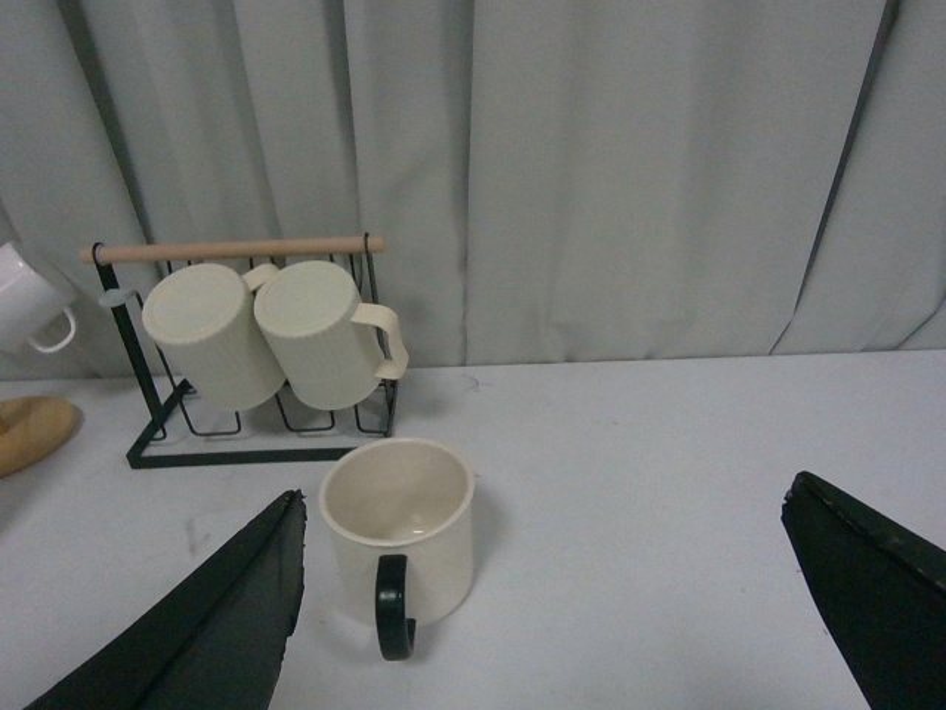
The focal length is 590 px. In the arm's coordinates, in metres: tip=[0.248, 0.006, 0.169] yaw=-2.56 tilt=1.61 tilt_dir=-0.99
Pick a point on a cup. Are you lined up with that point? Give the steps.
Cup: at (399, 527)
Spot straight below the gripper: below the picture
Offset right in the picture ≈ -0.068 m
Offset up in the picture ≈ 0.239 m
Picture right, in the arm's axes = (cos(yaw), sin(yaw)) = (cos(-2.56), sin(-2.56)) = (-0.836, -0.549)
Picture up, in the arm's axes = (-sin(yaw), cos(yaw)) = (0.549, -0.836)
Move = offset right × picture right + offset up × picture up = -0.068 × (-0.836, -0.549) + 0.239 × (0.549, -0.836) = (0.188, -0.162) m
Target = tip + move = (0.248, 0.006) + (0.188, -0.162) = (0.436, -0.156) m
Length of the move = √(0.188² + (-0.162)²) = 0.248 m
Lined up (within 0.02 m)? 0.248 ≥ 0.02, so no
